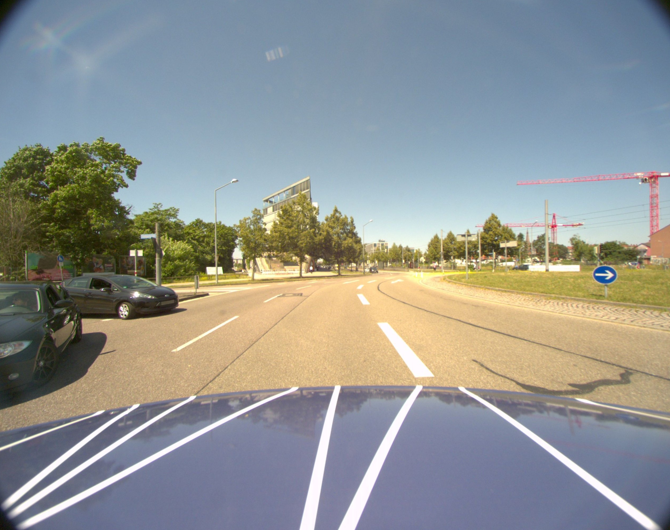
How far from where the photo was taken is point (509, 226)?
61225 millimetres

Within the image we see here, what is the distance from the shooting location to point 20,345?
10.6ft

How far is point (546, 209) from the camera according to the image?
28123 mm

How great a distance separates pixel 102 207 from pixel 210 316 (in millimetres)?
30943

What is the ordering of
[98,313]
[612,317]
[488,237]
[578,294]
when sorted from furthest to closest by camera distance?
1. [488,237]
2. [578,294]
3. [98,313]
4. [612,317]

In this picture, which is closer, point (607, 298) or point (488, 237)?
point (607, 298)

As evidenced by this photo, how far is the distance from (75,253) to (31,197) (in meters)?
6.56

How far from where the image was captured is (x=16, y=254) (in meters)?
21.6

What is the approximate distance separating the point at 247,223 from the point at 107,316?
22.0 m

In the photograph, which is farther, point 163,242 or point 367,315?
point 163,242

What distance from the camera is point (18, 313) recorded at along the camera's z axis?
13.5ft

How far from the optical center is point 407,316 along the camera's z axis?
7.47m

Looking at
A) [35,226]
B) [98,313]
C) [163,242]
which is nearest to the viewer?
[98,313]

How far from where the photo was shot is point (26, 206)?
21600 mm

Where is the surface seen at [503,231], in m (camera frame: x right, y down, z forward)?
(42.11, -8.44, 59.77)

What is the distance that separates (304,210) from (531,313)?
1250 inches

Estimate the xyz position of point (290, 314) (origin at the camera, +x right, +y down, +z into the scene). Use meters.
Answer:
(-1.54, 1.68, 8.30)

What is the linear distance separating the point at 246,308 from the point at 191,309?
91.9 inches

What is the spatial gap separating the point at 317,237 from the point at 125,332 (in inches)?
1177

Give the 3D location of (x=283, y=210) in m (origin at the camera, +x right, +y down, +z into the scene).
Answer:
(-7.66, -8.19, 36.43)

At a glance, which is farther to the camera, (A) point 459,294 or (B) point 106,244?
(B) point 106,244

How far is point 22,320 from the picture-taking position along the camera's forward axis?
3.91 metres

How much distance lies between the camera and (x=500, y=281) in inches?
631
